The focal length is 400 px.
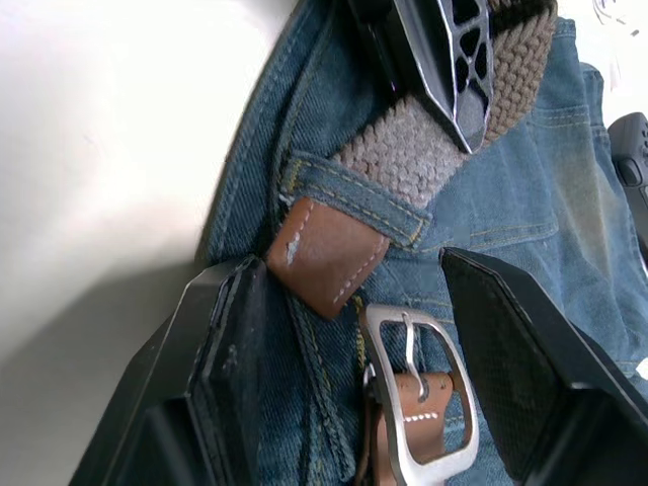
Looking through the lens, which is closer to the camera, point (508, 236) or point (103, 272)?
point (103, 272)

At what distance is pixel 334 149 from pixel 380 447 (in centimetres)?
8.0

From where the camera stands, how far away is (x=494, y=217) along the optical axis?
0.18m

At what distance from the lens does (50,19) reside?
80 millimetres

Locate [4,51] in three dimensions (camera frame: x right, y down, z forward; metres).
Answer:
(-0.061, -0.036, 0.075)

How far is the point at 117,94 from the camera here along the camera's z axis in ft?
0.28

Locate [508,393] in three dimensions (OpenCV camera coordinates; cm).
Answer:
(3.3, 2.8, 7.0)

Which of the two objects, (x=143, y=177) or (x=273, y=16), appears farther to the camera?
(x=273, y=16)

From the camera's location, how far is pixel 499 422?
0.243 ft

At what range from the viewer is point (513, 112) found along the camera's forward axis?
0.449ft

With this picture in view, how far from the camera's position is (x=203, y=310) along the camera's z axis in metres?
0.07

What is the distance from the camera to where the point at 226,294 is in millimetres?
79

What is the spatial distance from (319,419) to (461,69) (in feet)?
0.34

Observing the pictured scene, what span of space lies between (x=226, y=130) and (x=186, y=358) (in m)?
0.06

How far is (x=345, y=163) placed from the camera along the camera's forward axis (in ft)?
0.36

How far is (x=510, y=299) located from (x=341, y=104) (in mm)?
76

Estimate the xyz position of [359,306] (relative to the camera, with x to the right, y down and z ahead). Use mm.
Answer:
(10, 20, 113)

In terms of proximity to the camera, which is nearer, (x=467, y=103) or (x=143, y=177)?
(x=143, y=177)

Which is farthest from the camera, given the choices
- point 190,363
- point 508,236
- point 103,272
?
point 508,236

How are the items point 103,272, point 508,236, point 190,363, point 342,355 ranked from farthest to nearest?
point 508,236, point 342,355, point 103,272, point 190,363

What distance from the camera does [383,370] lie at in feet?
0.31

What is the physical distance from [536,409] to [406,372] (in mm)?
45
